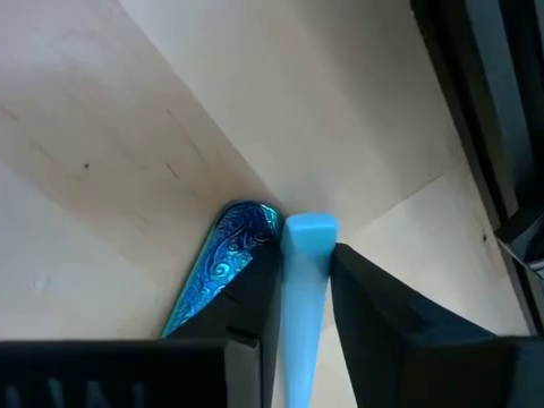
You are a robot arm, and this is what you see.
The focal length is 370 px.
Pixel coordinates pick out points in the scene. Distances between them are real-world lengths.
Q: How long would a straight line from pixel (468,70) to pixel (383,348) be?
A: I get 6.1 centimeters.
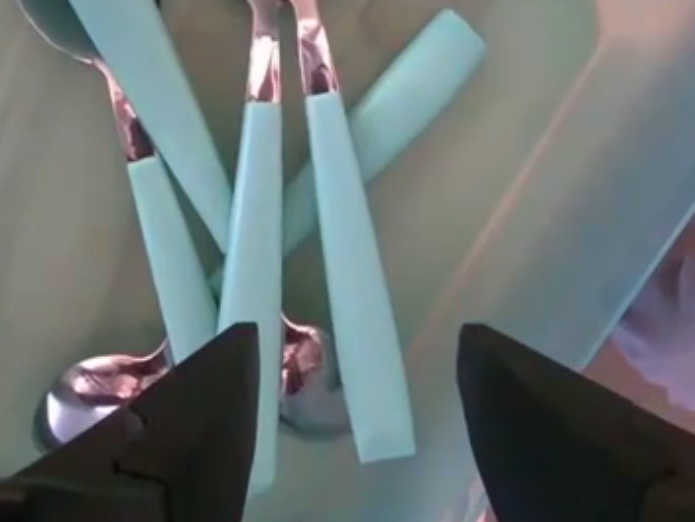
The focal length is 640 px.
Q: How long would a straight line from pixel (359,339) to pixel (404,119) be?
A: I get 6.6 centimeters.
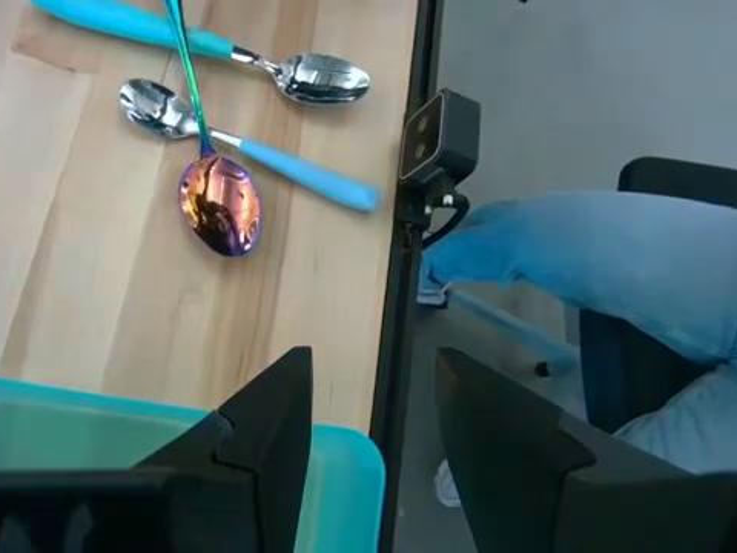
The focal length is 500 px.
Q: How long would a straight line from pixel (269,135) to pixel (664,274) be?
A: I get 59.6 centimeters.
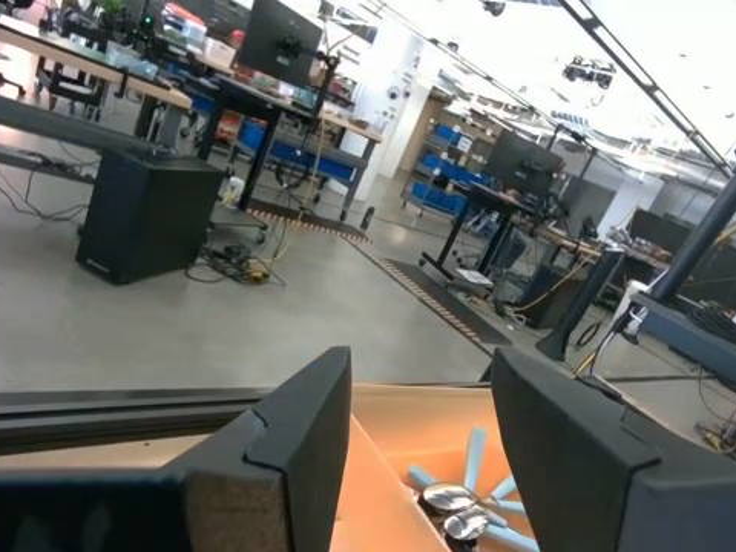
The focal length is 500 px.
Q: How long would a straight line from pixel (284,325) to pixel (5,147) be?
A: I get 162.1 centimeters.
